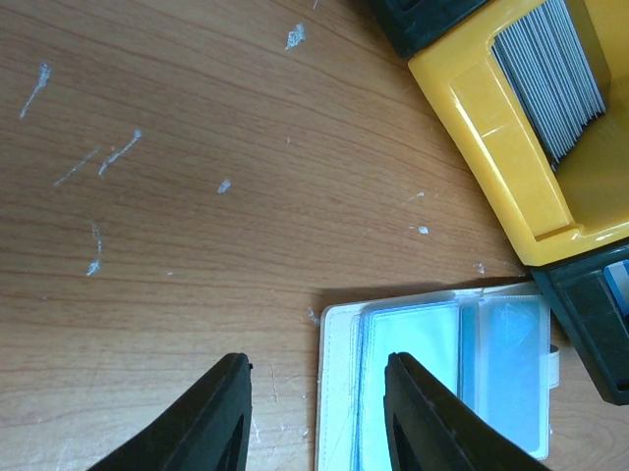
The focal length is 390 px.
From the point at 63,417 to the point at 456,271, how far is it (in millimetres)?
186

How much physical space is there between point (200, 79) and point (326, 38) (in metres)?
0.061

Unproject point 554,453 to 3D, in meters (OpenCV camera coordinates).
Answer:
(0.163, 0.146, 0.254)

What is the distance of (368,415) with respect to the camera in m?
0.179

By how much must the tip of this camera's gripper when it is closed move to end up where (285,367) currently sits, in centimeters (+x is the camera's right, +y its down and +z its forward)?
(-1.2, 2.1, 7.0)

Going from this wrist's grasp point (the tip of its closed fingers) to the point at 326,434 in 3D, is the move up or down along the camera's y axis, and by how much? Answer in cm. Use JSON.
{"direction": "down", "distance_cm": 5.3}

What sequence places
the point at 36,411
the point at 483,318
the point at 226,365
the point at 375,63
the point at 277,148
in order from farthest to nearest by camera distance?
the point at 483,318 > the point at 375,63 > the point at 277,148 > the point at 36,411 > the point at 226,365

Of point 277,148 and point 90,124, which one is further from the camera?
point 277,148

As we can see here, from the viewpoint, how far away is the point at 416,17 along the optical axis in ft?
0.483

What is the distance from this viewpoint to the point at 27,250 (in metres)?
0.123

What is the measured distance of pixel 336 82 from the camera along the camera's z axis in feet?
0.563

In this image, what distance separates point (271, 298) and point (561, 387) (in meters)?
0.221

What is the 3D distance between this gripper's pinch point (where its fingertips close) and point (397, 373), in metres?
0.020

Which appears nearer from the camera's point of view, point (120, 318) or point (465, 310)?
point (120, 318)

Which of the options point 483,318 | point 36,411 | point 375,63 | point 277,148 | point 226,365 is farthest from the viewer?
point 483,318

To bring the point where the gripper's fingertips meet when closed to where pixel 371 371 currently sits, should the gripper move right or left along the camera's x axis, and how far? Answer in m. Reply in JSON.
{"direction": "right", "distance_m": 0.026}

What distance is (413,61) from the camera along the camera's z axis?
0.156 meters

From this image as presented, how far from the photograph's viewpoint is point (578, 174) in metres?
0.206

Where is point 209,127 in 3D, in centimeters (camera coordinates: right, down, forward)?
(-3.9, -4.2, 14.7)

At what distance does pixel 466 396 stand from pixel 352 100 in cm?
16.2

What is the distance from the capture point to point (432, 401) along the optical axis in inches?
2.64

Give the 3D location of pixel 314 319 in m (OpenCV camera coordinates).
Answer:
(0.001, 0.037, 0.170)

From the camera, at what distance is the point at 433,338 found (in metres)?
0.186

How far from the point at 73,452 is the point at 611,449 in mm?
355

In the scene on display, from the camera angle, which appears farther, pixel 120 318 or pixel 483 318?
pixel 483 318

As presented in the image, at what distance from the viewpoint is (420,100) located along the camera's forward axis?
0.635 feet

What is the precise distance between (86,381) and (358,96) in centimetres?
15.8
